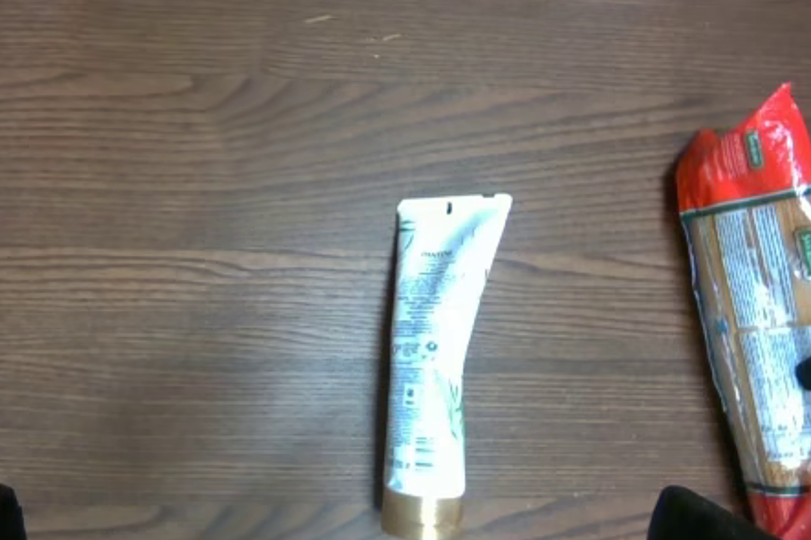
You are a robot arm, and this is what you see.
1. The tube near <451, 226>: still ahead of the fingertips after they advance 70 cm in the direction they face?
No
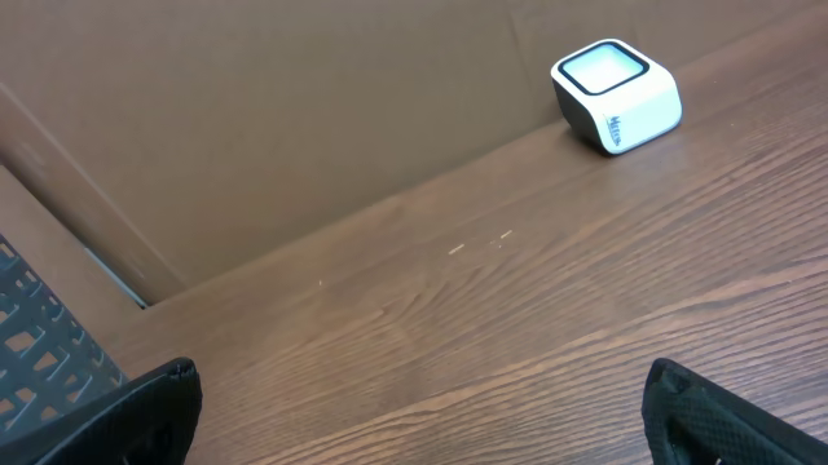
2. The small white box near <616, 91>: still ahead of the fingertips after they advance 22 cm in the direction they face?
Yes
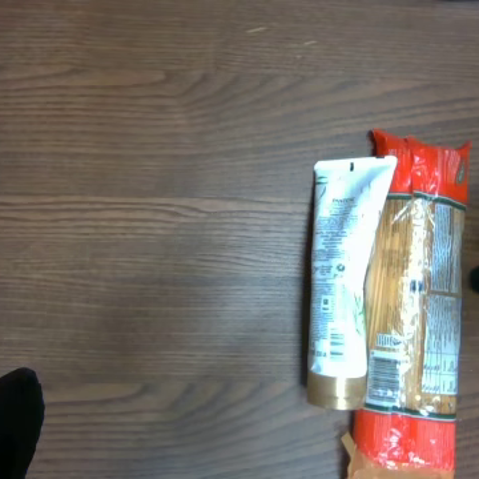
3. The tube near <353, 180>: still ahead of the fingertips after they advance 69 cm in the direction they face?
No
